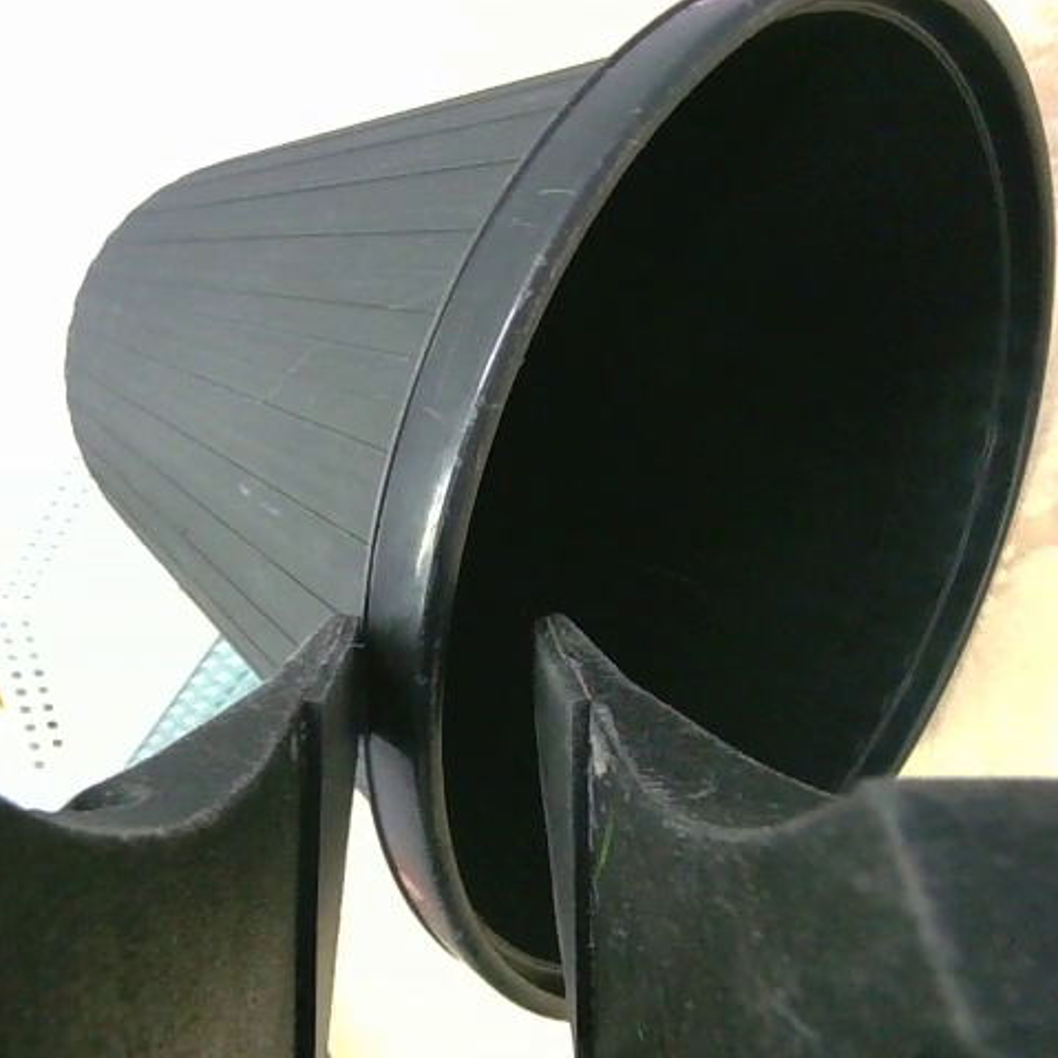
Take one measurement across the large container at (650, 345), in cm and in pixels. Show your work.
True span ≈ 20.0 cm
Opposite edges: (267, 670), (1034, 110)
Apparent span = √((1034 − 267)² + (670 − 110)²) = 950 px
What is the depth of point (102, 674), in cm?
61.0
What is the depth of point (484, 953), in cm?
14.7
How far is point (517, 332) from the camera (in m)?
0.115
